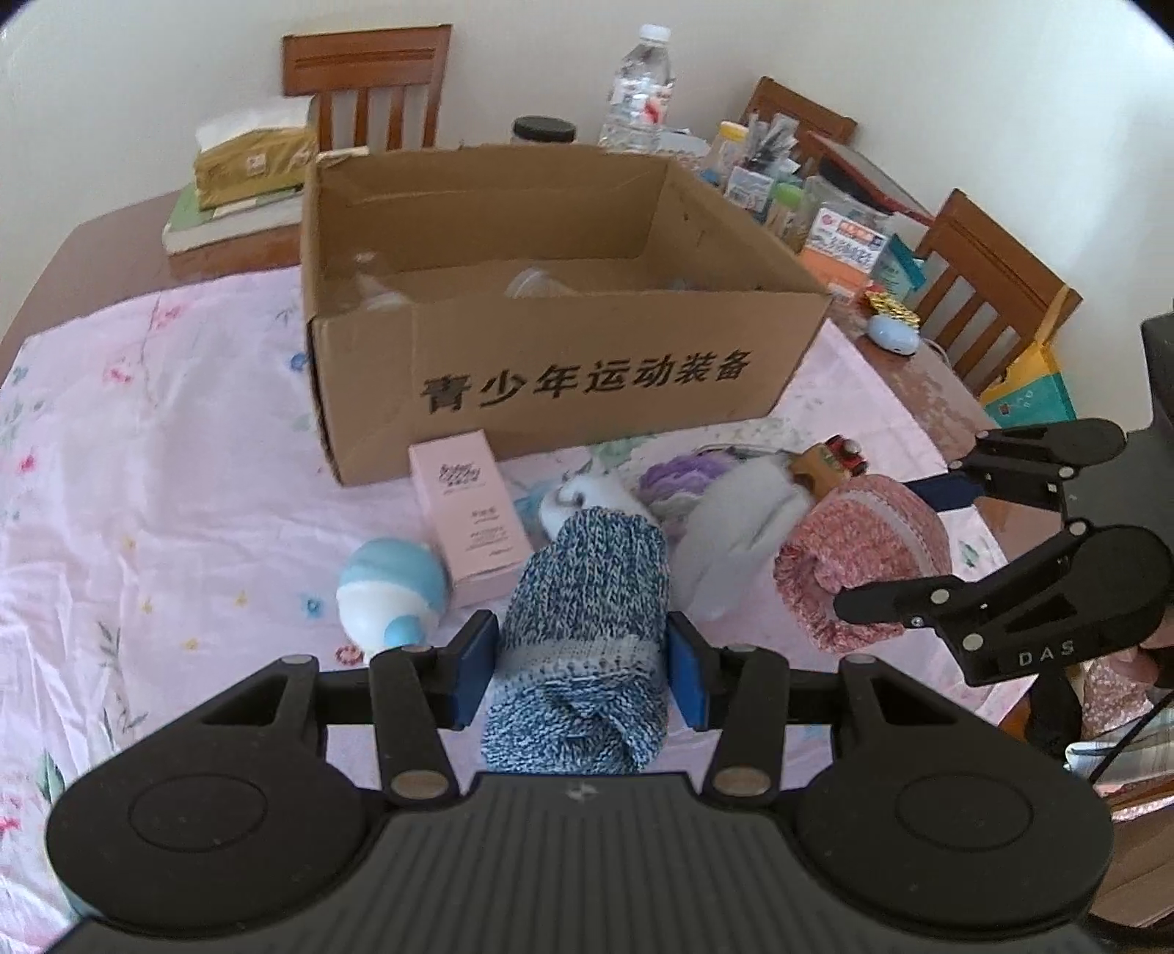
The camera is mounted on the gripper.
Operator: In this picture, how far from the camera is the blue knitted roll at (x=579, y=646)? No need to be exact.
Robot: ~12 cm.
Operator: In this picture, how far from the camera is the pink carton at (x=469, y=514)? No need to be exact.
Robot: ~24 cm.
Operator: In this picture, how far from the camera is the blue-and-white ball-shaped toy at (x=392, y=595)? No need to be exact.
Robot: ~20 cm.
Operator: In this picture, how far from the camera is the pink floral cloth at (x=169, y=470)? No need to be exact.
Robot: ~25 cm.
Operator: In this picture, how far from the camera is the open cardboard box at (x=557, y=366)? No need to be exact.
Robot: ~26 cm.
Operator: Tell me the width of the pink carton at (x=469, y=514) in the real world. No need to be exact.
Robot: ~4 cm.
